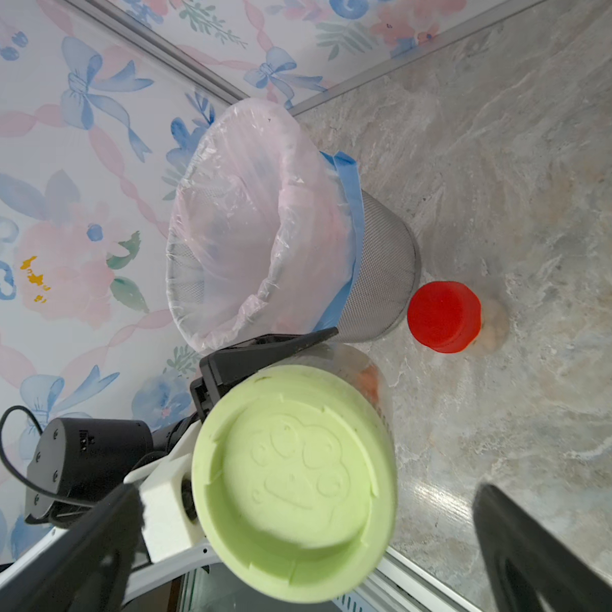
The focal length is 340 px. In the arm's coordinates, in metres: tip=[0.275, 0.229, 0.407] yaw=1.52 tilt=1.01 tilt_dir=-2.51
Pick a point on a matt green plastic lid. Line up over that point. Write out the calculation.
Matt green plastic lid: pixel (294, 479)
Going straight down, the gripper lands at: (383, 483)
Error right in the image ≈ -0.035 m
Error up in the image ≈ -0.003 m
Image right, in the arm's axes = (cos(yaw), sin(yaw)) = (cos(1.52), sin(1.52)) = (0.051, 0.999)
Image up, in the arm's axes = (-sin(yaw), cos(yaw)) = (-0.999, 0.051)
Move = error right * image right + error up * image up = -0.035 * (0.051, 0.999) + (-0.003) * (-0.999, 0.051) = (0.001, -0.035) m
Goal = tip + move = (0.275, 0.229) + (0.001, -0.035) = (0.276, 0.194) m
Distance to move = sqrt(0.001^2 + (-0.035)^2) = 0.035 m
Lined up to begin with (within 0.02 m)? 0.035 >= 0.02, so no
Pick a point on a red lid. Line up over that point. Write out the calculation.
Red lid: pixel (443, 307)
Going straight down, the gripper lands at: (383, 483)
Error right in the image ≈ -0.073 m (as if seen from straight overhead; perspective puts the point's pixel right of the landing spot)
Error up in the image ≈ 0.113 m
Image right, in the arm's axes = (cos(yaw), sin(yaw)) = (cos(1.52), sin(1.52)) = (0.051, 0.999)
Image up, in the arm's axes = (-sin(yaw), cos(yaw)) = (-0.999, 0.051)
Move = error right * image right + error up * image up = -0.073 * (0.051, 0.999) + 0.113 * (-0.999, 0.051) = (-0.117, -0.067) m
Goal = tip + move = (0.275, 0.229) + (-0.117, -0.067) = (0.158, 0.162) m
Distance to move = sqrt((-0.117)^2 + (-0.067)^2) = 0.135 m
Lined up to begin with (within 0.02 m)? 0.135 >= 0.02, so no
